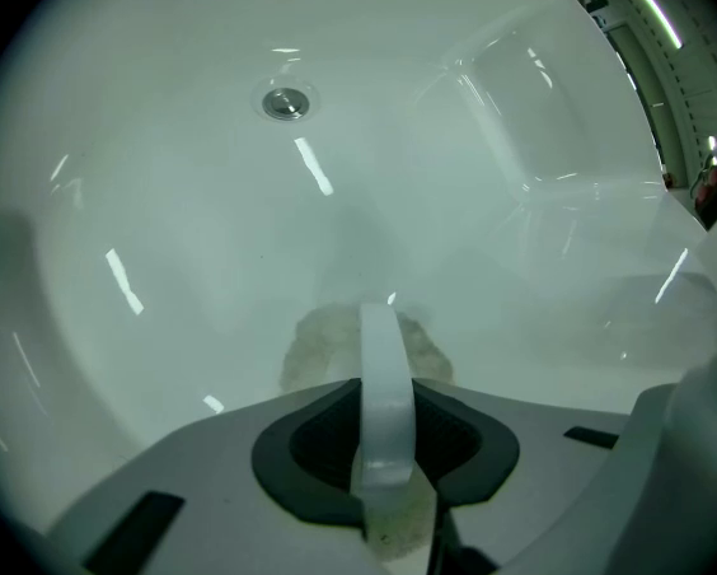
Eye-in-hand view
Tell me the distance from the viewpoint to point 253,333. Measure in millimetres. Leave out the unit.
244
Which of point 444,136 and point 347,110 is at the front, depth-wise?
point 347,110
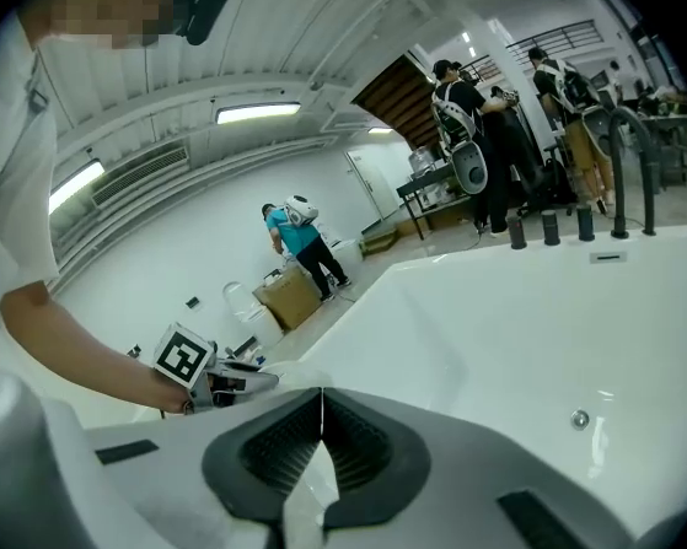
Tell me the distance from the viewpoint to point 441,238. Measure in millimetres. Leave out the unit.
2353
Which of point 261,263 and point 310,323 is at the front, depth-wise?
point 310,323
